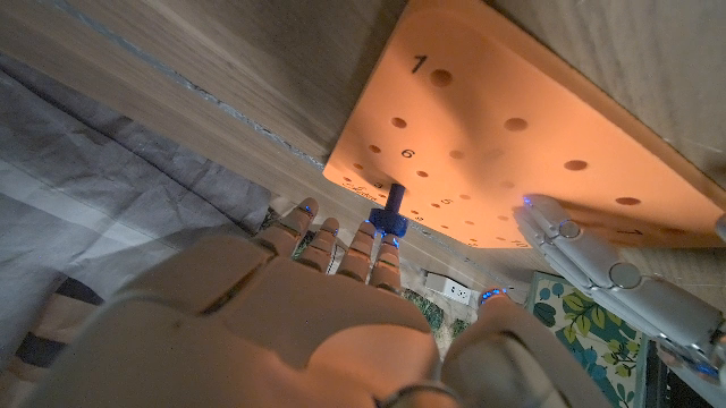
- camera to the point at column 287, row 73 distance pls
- 3.9 inches.
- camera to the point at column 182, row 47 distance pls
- 4.2 inches.
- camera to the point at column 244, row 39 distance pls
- 3.6 inches.
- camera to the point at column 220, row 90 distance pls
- 4.8 inches.
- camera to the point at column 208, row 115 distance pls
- 5.9 inches.
